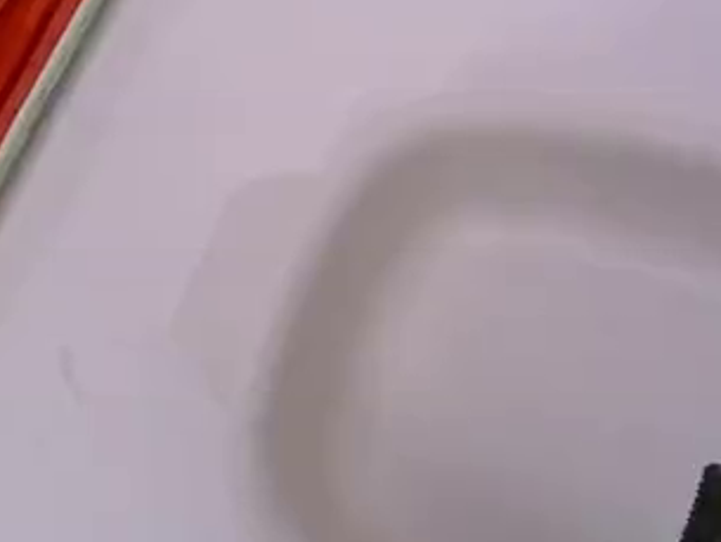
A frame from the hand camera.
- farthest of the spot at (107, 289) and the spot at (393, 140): the spot at (107, 289)
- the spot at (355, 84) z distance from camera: 0.31 metres
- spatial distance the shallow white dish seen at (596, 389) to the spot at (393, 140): 0.09 metres
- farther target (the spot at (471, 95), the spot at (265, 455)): the spot at (471, 95)
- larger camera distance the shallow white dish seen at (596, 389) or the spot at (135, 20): the spot at (135, 20)
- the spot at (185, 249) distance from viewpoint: 0.30 metres
